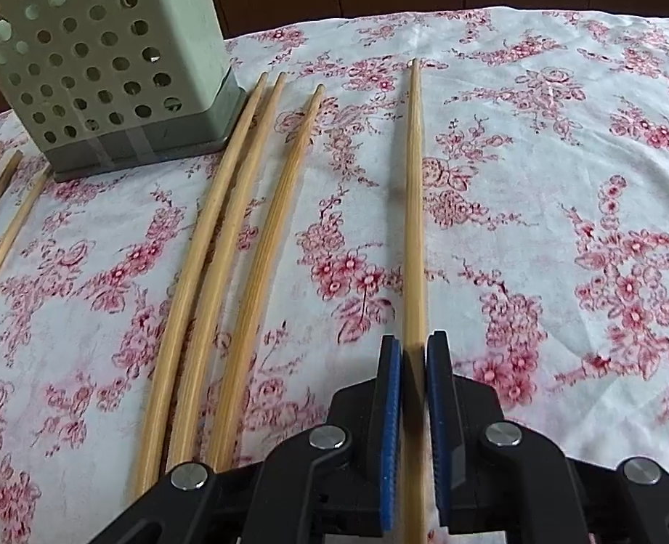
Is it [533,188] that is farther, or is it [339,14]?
[339,14]

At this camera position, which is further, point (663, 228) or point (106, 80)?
point (106, 80)

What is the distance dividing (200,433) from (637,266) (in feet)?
0.49

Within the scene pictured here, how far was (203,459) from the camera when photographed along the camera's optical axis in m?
0.12

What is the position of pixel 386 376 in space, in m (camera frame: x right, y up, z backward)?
(0.011, -0.024, -0.100)

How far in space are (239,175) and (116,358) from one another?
0.301 feet

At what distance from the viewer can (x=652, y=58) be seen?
202 millimetres

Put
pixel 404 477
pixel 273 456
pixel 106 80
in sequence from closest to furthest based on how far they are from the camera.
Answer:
pixel 273 456
pixel 404 477
pixel 106 80

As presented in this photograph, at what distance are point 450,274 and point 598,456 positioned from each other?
7.3cm

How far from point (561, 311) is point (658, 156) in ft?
0.33

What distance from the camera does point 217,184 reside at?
0.596 feet

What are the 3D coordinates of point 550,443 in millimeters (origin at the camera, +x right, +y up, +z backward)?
(38, -32, -71)

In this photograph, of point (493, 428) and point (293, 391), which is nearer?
point (493, 428)

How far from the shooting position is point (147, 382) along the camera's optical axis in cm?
13.8

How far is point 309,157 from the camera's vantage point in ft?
0.63

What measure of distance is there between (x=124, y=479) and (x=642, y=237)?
0.19 m

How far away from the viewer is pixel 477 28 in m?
0.24

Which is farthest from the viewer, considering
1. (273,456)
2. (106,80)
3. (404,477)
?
(106,80)

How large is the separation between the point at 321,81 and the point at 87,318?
167 millimetres

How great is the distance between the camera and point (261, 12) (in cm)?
116.2

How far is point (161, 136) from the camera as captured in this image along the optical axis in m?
0.20

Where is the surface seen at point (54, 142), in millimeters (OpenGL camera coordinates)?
(-159, 66, -206)

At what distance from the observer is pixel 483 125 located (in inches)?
7.24
